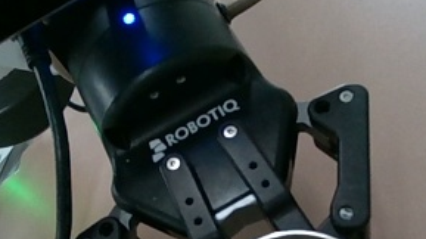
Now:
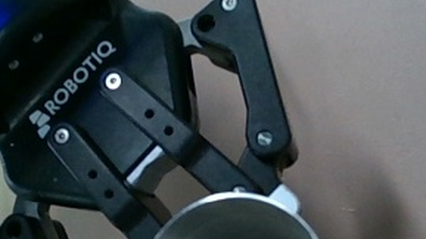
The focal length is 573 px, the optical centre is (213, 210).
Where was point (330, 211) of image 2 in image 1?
out of view
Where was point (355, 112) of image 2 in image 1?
out of view
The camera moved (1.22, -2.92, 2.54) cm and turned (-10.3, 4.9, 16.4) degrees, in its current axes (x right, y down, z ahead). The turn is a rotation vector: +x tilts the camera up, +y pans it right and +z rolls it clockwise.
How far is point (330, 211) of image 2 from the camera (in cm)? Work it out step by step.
Same point in image 1: out of view, so can't triangulate
Depth by eye ~ 27.8 cm
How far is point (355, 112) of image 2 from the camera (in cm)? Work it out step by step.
Same point in image 1: out of view, so can't triangulate
Depth by eye ~ 28.3 cm
